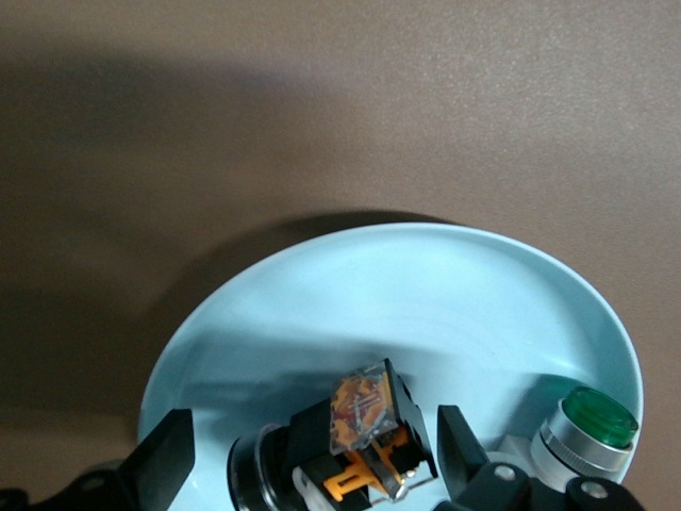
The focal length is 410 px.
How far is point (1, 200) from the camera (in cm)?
13.0
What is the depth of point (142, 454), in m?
0.118
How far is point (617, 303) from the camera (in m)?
0.156
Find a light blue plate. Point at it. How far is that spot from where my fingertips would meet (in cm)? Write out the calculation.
Where the fingertips would meet: pixel (318, 415), depth ≈ 16.4 cm
Light blue plate: pixel (491, 329), depth ≈ 15.4 cm
Forward = object depth - fingertip depth = 15.4 - 16.4 = -1.0 cm
Right of the fingertips ≈ 6.5 cm
Down from the fingertips ≈ -3.6 cm
Straight-line distance = sqrt(forward^2 + right^2 + down^2) = sqrt((-1.0)^2 + 6.5^2 + (-3.6)^2) = 7.5 cm
